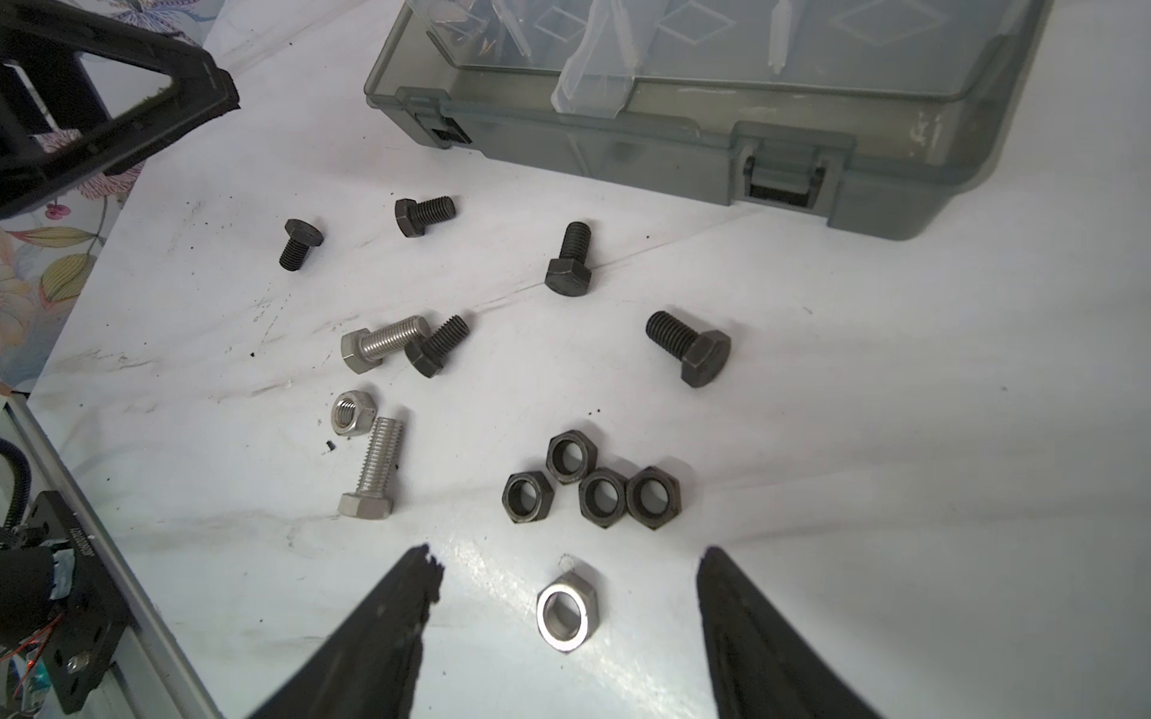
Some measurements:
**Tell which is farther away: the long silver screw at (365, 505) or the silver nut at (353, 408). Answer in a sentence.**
Of the long silver screw at (365, 505) and the silver nut at (353, 408), the camera is farther from the silver nut.

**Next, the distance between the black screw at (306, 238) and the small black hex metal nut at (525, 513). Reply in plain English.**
Straight-line distance, the black screw at (306, 238) to the small black hex metal nut at (525, 513): 9.9 in.

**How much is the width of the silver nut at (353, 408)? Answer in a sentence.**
Side to side, the width of the silver nut at (353, 408) is about 1.1 in.

